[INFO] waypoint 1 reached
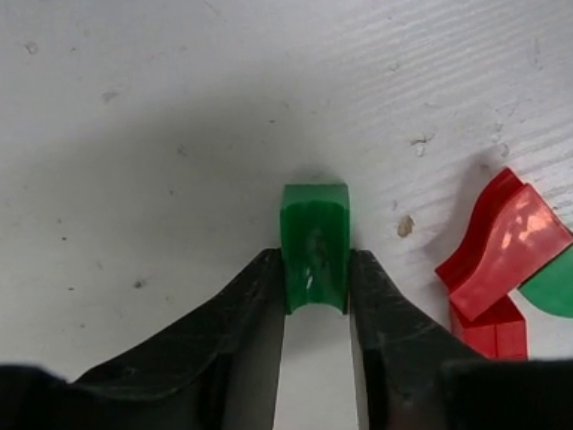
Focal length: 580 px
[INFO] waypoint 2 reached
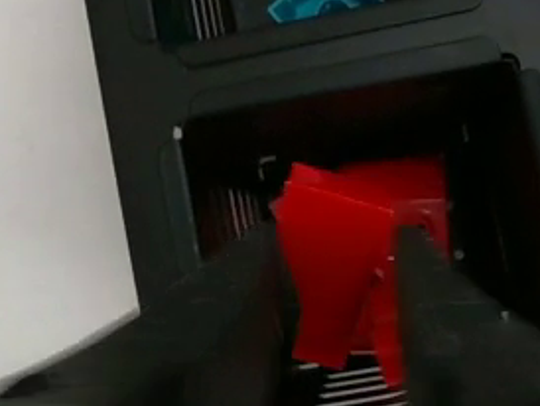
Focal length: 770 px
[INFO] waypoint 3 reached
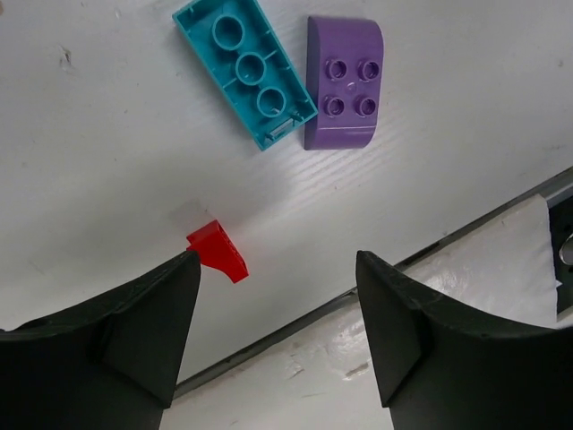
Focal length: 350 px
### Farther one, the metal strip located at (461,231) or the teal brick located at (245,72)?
metal strip

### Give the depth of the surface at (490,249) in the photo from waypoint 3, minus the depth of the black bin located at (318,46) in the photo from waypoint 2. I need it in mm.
81

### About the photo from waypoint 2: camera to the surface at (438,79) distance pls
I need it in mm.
168

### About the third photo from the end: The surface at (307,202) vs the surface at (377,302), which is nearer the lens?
surface at (377,302)

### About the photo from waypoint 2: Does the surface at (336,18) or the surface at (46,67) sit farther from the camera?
surface at (46,67)

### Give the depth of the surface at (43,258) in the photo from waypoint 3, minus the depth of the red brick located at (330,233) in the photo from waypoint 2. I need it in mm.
30

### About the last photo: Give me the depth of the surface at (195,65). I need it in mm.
160

